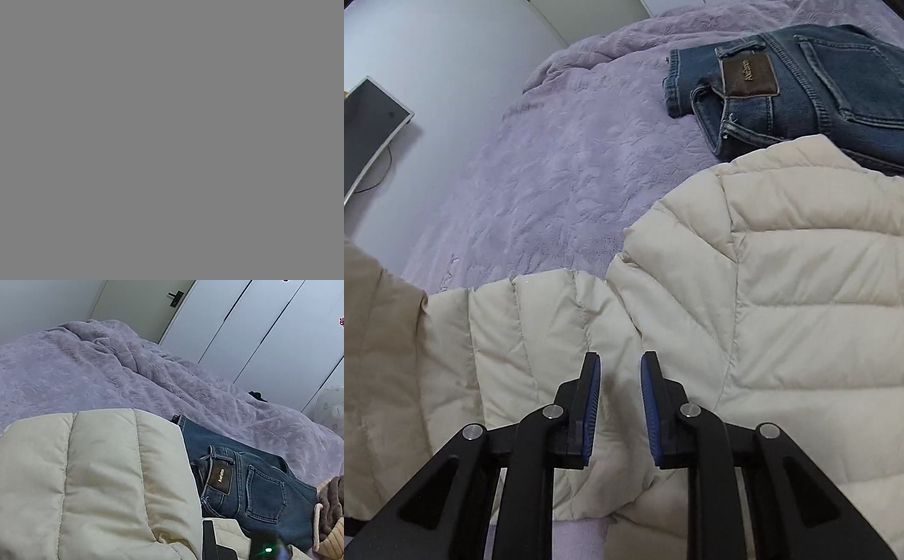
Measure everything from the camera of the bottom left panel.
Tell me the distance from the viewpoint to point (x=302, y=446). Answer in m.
Point (x=302, y=446) sits about 0.799 m away.

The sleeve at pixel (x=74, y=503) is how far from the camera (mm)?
The sleeve at pixel (x=74, y=503) sits about 92 mm away.

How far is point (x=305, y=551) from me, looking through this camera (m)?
It's roughly 0.498 m from the lens.

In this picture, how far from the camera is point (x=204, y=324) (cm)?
It's 189.8 cm away.

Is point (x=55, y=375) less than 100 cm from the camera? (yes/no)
yes

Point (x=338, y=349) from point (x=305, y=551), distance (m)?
That's roughly 1.985 m.

